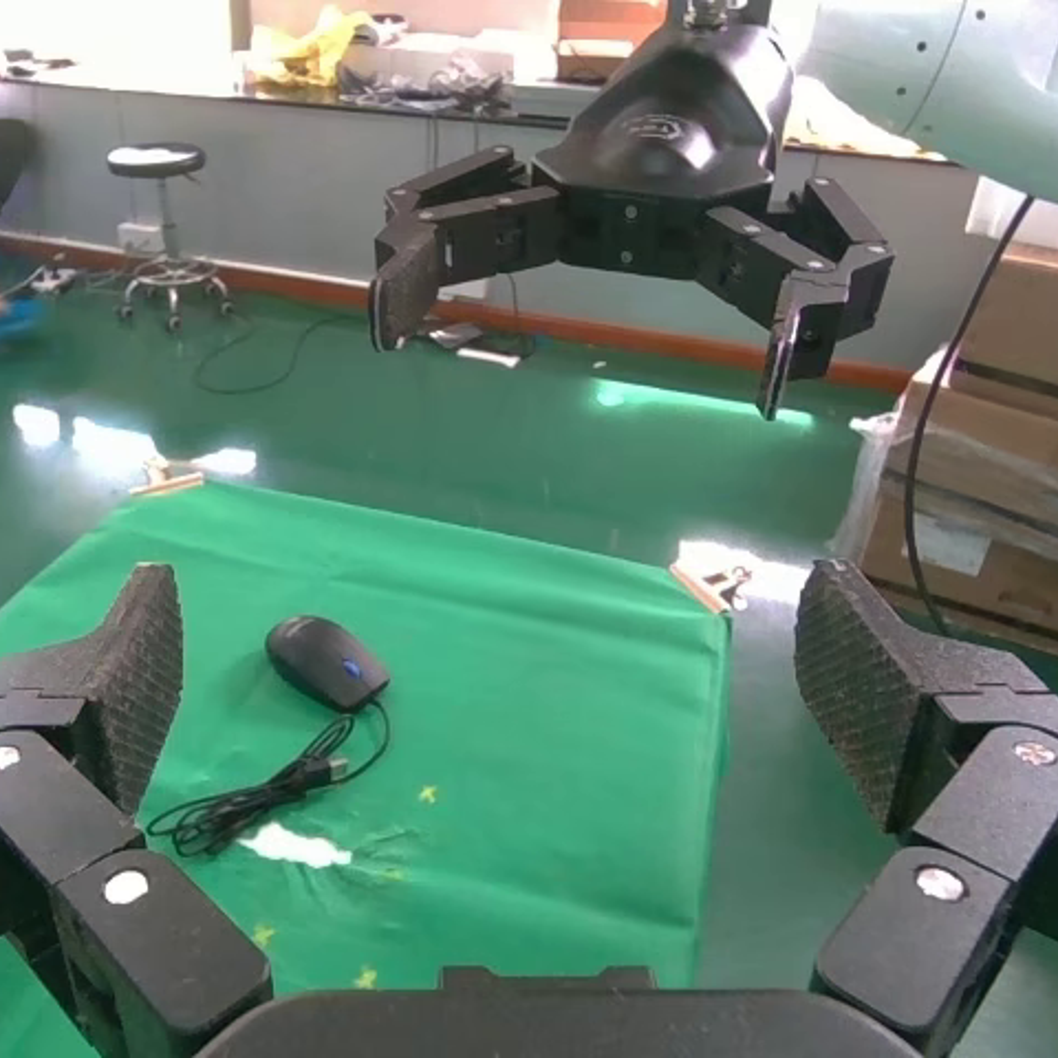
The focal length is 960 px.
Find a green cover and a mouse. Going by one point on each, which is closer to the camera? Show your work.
Green cover: pixel (523, 825), depth ~ 62.6 cm
Mouse: pixel (322, 660), depth ~ 71.0 cm
Comparison: 62.6 < 71.0
Closer to the camera: green cover
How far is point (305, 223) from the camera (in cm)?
349.4
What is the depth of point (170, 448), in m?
2.679
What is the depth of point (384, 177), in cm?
330.1
